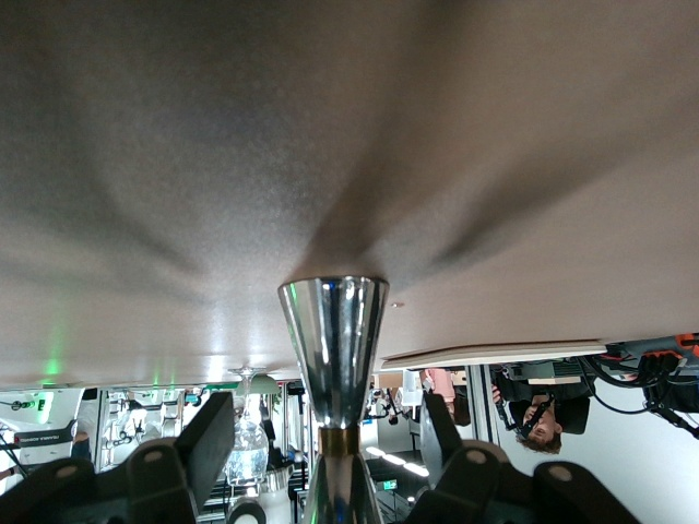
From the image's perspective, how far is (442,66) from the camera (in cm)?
4.9

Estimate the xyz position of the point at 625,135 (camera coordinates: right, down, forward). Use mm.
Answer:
(42, -20, 65)

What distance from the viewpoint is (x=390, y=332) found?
0.996 feet

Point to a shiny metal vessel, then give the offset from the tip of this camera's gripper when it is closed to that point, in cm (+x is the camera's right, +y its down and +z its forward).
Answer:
(332, 337), offset (0.4, -3.9, -2.5)

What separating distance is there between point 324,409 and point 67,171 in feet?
0.34

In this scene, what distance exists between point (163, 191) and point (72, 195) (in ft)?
0.05

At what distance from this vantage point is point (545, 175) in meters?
0.08

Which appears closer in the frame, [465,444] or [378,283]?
[465,444]

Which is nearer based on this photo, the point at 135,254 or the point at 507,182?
the point at 507,182

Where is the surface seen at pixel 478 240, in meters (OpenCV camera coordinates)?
(0.033, -0.007, 0.112)

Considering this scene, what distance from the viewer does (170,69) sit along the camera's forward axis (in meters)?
0.05

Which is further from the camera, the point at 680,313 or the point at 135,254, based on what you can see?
the point at 680,313

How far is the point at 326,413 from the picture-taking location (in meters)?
0.14

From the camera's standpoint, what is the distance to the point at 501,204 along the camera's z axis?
9.0 cm

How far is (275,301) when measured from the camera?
0.584 ft

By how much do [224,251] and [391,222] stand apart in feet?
0.15

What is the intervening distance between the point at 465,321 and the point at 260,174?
8.86 inches

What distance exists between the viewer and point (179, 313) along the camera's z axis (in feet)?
0.63
